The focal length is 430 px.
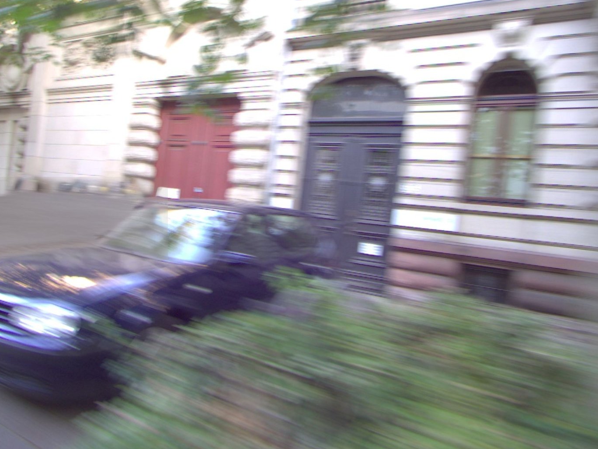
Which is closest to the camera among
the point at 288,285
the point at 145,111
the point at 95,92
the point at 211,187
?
the point at 288,285

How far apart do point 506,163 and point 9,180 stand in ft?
49.2

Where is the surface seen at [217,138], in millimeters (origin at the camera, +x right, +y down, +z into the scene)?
(-1926, -1941, 10130)

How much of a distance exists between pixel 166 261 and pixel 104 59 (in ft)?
4.73

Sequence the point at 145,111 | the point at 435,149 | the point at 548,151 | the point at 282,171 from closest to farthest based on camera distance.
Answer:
the point at 548,151 → the point at 435,149 → the point at 282,171 → the point at 145,111

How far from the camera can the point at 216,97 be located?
397 centimetres

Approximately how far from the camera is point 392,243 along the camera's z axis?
8.03 meters

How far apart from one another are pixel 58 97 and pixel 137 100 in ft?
11.6

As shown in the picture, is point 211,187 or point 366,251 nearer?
point 366,251

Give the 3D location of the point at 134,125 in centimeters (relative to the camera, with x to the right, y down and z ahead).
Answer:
(-418, -241, 1080)

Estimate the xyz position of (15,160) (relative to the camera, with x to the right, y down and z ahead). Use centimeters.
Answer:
(-932, -203, 1389)

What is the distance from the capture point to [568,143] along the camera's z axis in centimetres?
651

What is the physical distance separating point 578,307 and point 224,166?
718 cm

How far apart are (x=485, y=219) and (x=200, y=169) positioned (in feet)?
20.9

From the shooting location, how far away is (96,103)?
11.7m

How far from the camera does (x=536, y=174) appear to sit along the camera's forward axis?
23.0 feet

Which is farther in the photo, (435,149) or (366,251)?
(366,251)

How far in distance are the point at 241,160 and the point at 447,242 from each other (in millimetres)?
4452

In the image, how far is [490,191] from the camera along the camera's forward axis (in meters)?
7.51

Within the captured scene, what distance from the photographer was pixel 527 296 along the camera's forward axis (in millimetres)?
6588

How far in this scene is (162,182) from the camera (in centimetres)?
1085

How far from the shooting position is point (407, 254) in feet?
24.7

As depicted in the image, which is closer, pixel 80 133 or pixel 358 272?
pixel 358 272
